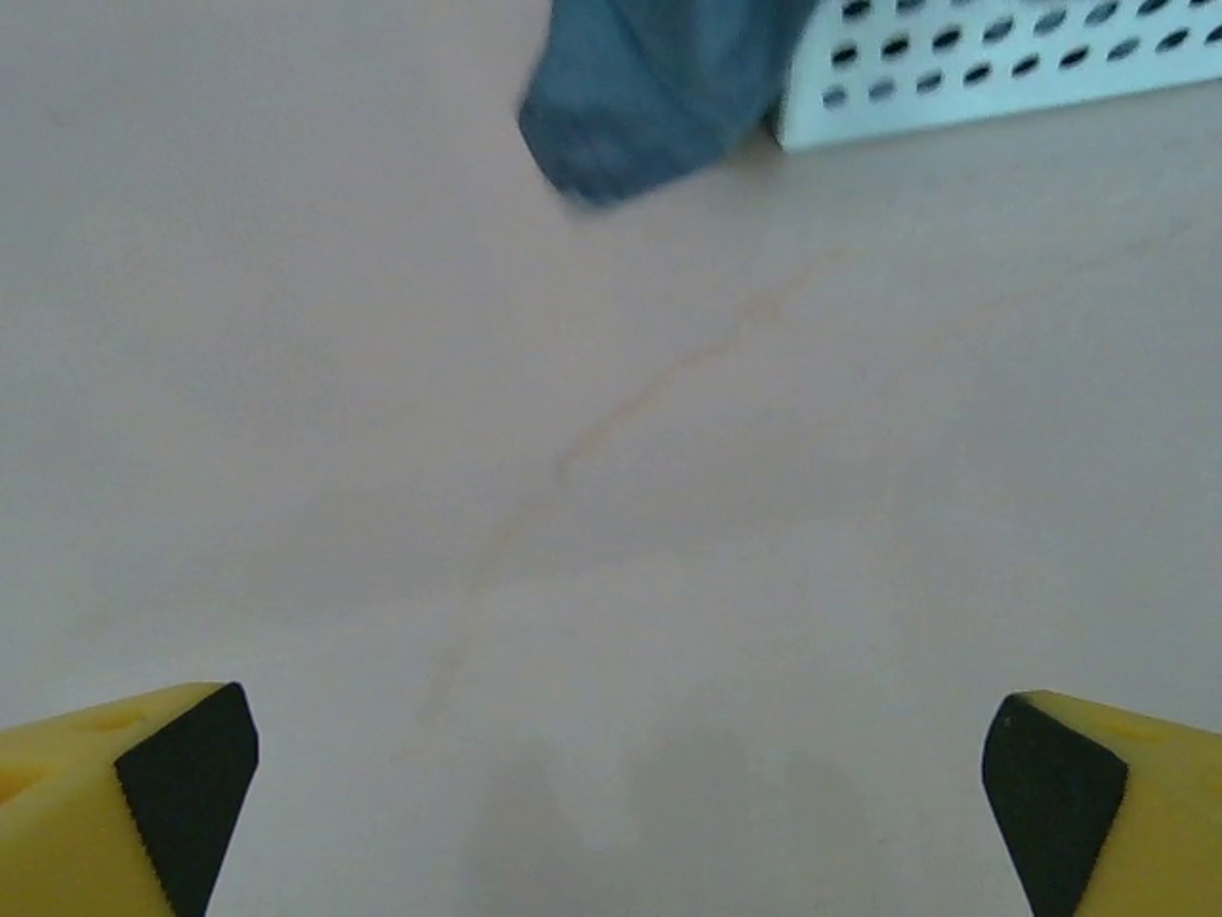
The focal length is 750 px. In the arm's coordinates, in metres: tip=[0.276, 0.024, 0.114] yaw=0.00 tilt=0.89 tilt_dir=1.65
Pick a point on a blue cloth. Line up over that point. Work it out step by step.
Blue cloth: pixel (640, 86)
Spot straight below the gripper: (652, 759)
Error right in the image: about 0.001 m
Error up in the image: about 0.189 m
Image right, in the arm's axes = (cos(yaw), sin(yaw)) = (cos(0.00), sin(0.00)) = (1.000, 0.000)
Image up, in the arm's axes = (-sin(yaw), cos(yaw)) = (0.000, 1.000)
Move = error right * image right + error up * image up = 0.001 * (1.000, 0.000) + 0.189 * (0.000, 1.000) = (0.001, 0.189) m
New position = tip + move = (0.276, 0.024) + (0.001, 0.189) = (0.277, 0.213) m
Length of the move = sqrt(0.001^2 + 0.189^2) = 0.189 m
Already lined up (within 0.02 m)? 0.189 >= 0.02, so no
